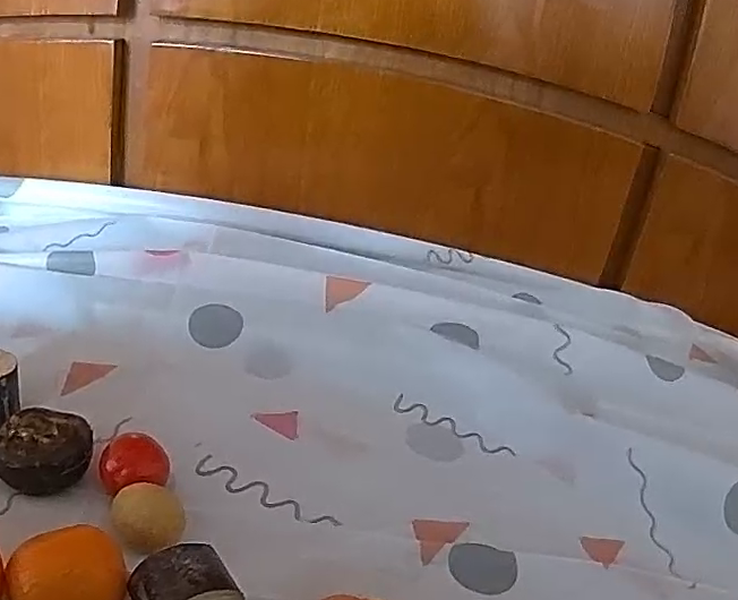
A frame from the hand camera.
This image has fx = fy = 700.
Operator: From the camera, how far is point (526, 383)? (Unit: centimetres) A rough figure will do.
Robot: Approximately 38 cm
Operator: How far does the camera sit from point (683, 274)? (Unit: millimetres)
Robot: Approximately 527 mm
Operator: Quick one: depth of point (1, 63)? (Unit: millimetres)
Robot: Approximately 475 mm
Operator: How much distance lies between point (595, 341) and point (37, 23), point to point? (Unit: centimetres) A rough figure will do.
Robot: Approximately 46 cm
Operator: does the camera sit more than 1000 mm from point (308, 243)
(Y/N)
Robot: N
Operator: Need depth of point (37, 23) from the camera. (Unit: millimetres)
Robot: Approximately 468 mm
